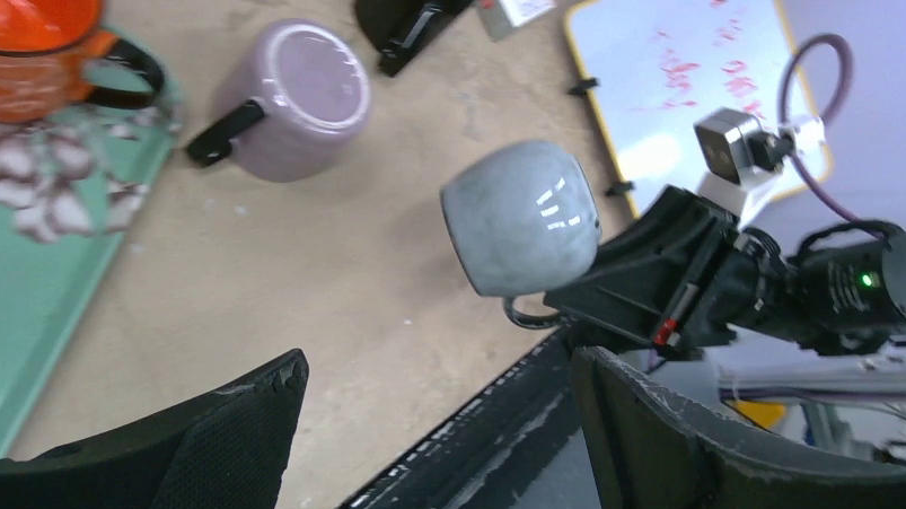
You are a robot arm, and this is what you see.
<question>If the robot was trying to centre the purple mug, did its aim overshoot to the right?</question>
<answer>yes</answer>
<question>If the purple mug were shoved to the left across the picture, would it head toward the middle or the edge?</question>
<answer>the edge</answer>
